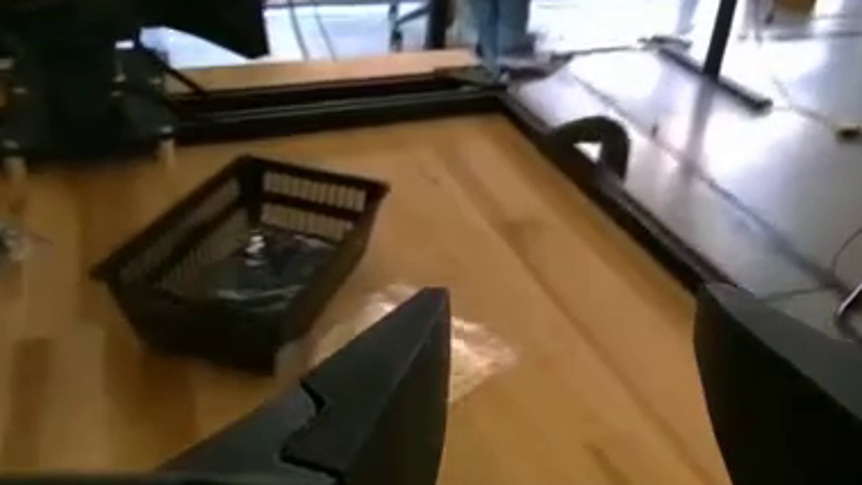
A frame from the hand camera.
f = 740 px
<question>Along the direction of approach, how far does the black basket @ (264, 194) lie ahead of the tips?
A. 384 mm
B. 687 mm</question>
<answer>A</answer>
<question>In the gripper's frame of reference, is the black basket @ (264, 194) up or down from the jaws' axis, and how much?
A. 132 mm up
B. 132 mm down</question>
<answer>B</answer>
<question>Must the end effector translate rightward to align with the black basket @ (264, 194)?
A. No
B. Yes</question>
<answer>A</answer>
